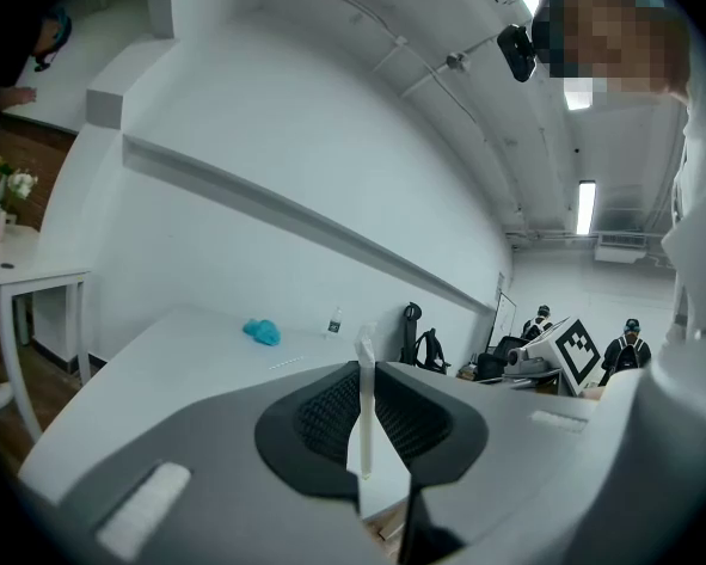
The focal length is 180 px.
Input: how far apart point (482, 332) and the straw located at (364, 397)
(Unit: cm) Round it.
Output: My estimate is 380 centimetres.
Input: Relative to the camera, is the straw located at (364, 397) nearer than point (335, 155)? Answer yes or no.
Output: Yes
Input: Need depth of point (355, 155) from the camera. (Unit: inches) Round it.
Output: About 45 inches.
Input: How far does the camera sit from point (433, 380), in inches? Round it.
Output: Estimated at 3 inches.
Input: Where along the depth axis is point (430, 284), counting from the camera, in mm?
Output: Roughly 1895 millimetres from the viewpoint.
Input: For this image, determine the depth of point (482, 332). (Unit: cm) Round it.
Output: Roughly 289 centimetres.
